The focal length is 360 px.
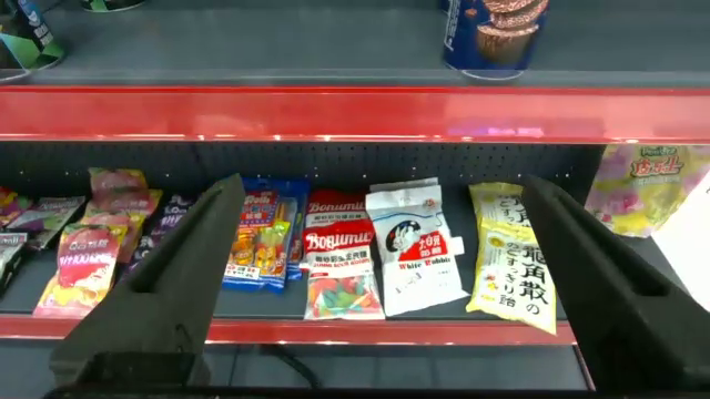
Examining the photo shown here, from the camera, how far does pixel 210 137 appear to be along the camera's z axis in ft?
0.92

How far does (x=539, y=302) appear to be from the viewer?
57.7cm

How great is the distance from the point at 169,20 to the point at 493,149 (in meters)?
0.57

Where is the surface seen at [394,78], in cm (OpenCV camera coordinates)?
(3.0, -8.9, 26.8)

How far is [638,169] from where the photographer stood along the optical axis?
63.0 centimetres

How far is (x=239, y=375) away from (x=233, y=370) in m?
0.02

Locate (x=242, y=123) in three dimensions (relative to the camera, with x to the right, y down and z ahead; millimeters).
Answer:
(-82, -58, 275)

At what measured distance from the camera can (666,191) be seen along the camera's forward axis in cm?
64.1

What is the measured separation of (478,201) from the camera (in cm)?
72.2

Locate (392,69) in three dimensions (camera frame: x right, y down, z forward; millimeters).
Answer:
(29, -99, 276)

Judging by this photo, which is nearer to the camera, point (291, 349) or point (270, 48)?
point (270, 48)

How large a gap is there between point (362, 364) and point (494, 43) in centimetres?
83.9

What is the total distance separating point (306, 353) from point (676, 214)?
0.83m

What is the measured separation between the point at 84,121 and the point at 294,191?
452 mm

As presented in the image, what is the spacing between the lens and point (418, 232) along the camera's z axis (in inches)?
25.08

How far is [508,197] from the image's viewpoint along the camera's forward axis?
2.369ft

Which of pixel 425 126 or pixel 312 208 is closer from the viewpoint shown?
pixel 425 126

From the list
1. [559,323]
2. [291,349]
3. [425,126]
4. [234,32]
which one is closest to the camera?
[425,126]

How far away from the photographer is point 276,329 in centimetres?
58.7

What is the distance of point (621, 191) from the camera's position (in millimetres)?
652

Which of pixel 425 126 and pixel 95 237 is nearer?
pixel 425 126

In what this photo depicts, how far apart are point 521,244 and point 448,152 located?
0.700 feet

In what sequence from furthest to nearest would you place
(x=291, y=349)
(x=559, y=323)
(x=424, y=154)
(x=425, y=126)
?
(x=291, y=349)
(x=424, y=154)
(x=559, y=323)
(x=425, y=126)
